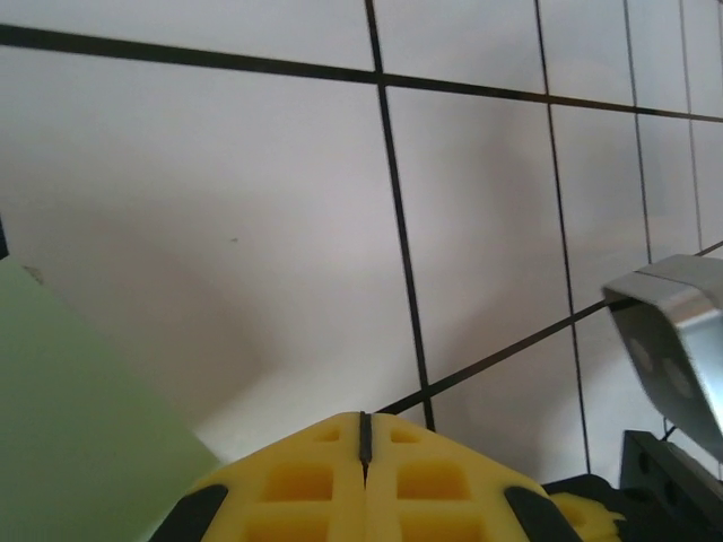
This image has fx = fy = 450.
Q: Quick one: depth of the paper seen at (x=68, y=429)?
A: 3 in
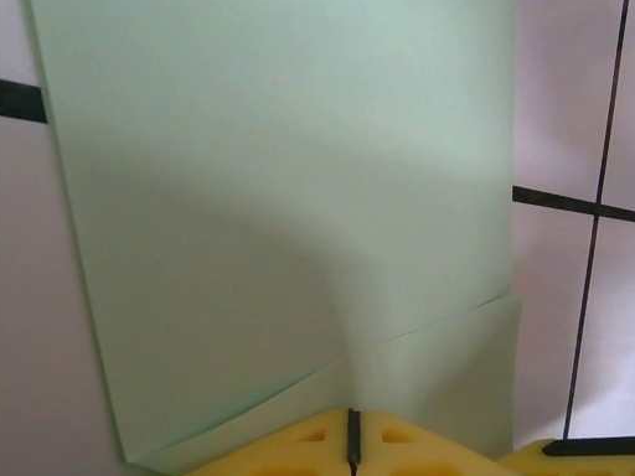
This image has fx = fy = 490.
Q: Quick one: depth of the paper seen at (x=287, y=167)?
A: 3 in
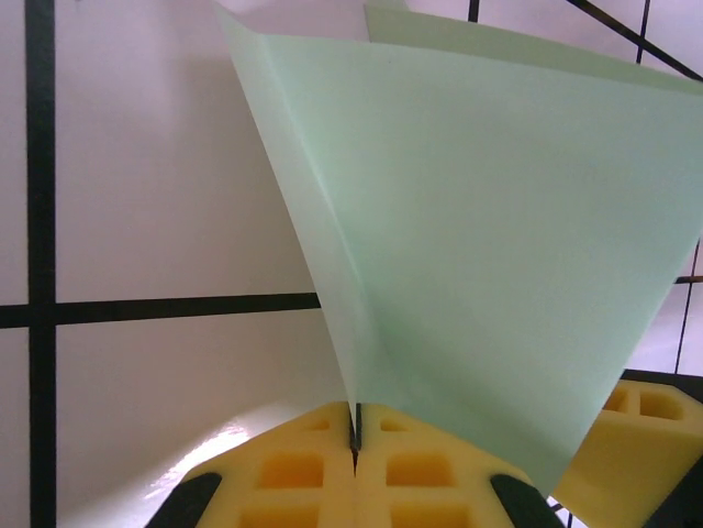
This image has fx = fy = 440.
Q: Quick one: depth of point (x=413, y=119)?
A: 4 in
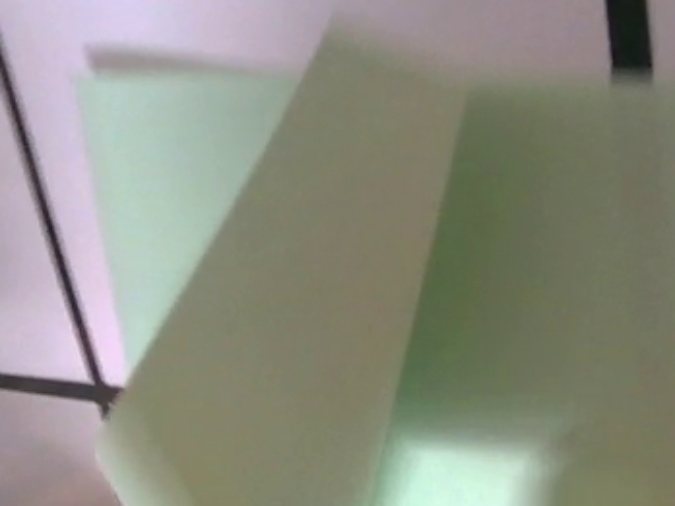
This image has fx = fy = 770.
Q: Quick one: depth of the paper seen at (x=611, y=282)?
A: 3 in
